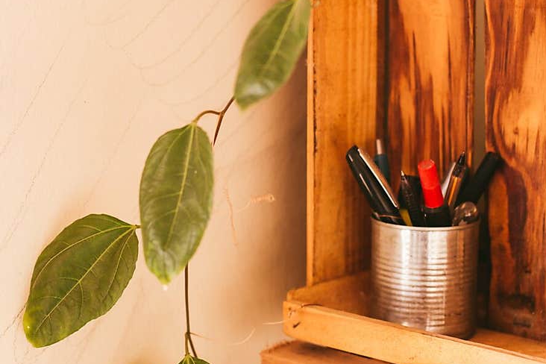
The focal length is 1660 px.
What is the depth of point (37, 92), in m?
1.271
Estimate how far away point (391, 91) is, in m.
1.511
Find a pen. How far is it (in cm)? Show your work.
Position in the image: (374, 186)
Edges: (350, 148), (396, 224)
Apparent size = sqrt((396 - 350)^2 + (224 - 148)^2) = 89 px
True size ≈ 7.6 cm
Distance = focal length * true size / apparent size = 1660 * 7.6 / 89 = 141.8 cm
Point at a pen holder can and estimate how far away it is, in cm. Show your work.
Position in the image: (425, 277)
Edges: (372, 218), (474, 328)
Apparent size = sqrt((474 - 372)^2 + (328 - 218)^2) = 150 px
True size ≈ 12.5 cm
Distance = focal length * true size / apparent size = 1660 * 12.5 / 150 = 138.3 cm
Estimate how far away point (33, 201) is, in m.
1.278
